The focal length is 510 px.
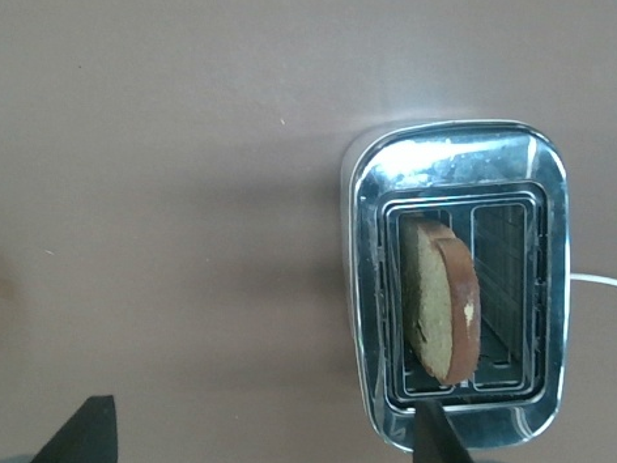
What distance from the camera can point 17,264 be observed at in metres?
0.56

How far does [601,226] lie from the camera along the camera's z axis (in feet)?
1.77

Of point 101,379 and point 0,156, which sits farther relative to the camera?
point 101,379

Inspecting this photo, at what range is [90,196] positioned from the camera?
54.3cm

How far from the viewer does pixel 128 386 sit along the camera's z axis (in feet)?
1.91

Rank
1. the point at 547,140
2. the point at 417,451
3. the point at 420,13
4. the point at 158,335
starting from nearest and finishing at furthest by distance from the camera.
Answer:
the point at 417,451
the point at 547,140
the point at 420,13
the point at 158,335

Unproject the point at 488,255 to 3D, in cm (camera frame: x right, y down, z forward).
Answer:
(15.4, 2.1, 43.5)

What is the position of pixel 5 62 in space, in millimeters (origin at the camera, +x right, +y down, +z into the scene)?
(-315, -177, 518)

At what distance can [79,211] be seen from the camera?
54.6 centimetres

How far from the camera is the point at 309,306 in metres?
0.56

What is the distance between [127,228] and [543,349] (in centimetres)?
42.0

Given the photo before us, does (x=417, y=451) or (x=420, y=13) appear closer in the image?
(x=417, y=451)

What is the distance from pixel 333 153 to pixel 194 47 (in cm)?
17.9

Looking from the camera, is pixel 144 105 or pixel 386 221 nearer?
pixel 386 221

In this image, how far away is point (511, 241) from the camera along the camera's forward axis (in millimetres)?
386

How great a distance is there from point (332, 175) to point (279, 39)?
0.15 m

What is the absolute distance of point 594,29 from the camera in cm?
50.1

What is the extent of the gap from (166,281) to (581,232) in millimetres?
452

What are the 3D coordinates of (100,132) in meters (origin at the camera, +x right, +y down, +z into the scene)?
(-0.220, -0.104, 0.530)

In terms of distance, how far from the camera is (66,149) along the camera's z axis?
1.751 feet

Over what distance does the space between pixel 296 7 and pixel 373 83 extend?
0.354ft

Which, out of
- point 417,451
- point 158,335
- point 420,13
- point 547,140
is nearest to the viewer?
point 417,451

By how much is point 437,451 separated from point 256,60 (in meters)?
0.46
